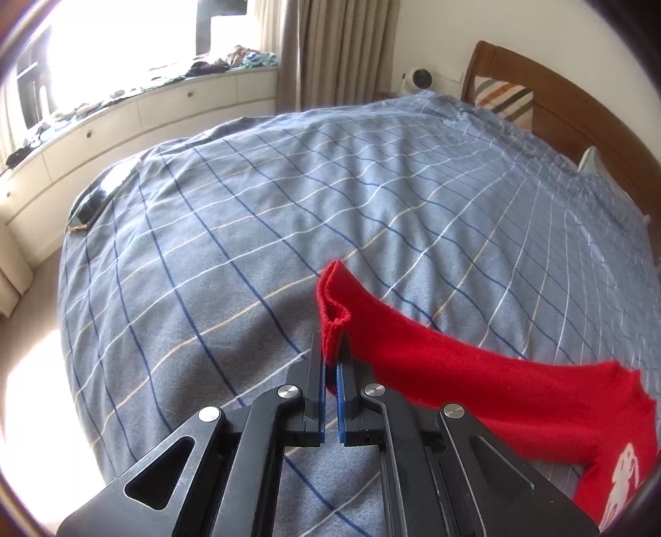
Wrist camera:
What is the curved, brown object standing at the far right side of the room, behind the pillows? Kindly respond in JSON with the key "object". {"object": "headboard"}
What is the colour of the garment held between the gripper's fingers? The garment is red.
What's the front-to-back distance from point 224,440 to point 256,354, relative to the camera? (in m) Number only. 0.102
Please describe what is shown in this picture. A two-fingered black gripper holds part of a garment above a bed with a checked cover, in a bright room with curtains and a low run of white drawers beneath a window.
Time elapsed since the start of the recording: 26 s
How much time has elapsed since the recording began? 26 seconds
